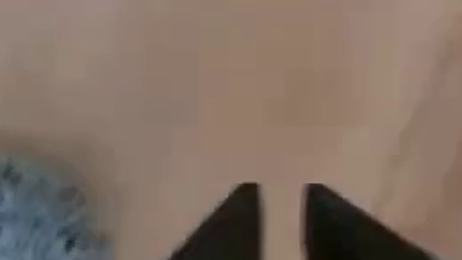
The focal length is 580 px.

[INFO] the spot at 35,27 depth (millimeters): 153
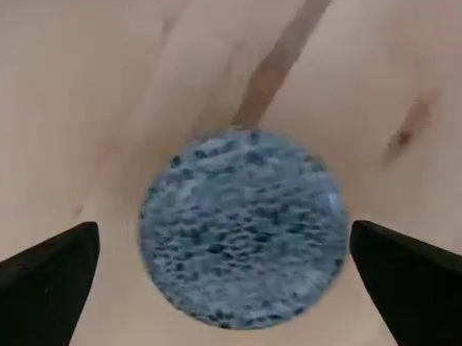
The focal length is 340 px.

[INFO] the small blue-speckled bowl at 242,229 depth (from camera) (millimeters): 94
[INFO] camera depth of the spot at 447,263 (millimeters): 80
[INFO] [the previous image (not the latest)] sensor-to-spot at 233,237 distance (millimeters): 81
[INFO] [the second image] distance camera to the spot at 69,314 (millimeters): 81
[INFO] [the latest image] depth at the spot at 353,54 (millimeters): 126
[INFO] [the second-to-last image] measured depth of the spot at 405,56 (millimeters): 169
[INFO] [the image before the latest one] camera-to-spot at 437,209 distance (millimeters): 184
